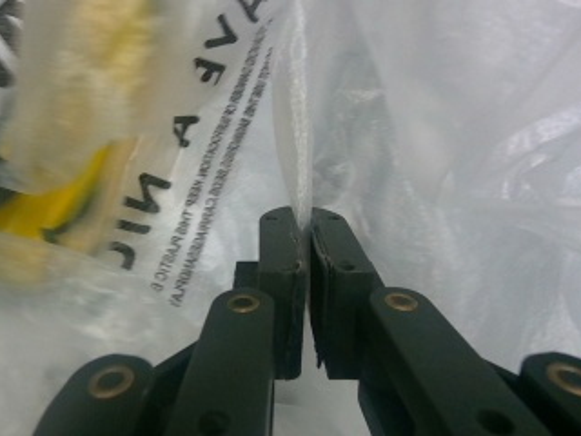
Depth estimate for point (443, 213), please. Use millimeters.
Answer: 158 mm
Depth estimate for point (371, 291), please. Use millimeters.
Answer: 76 mm
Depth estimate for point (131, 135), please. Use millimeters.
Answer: 135 mm
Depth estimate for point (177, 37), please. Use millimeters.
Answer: 135 mm
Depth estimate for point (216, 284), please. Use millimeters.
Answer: 126 mm
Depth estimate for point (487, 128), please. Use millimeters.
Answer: 158 mm
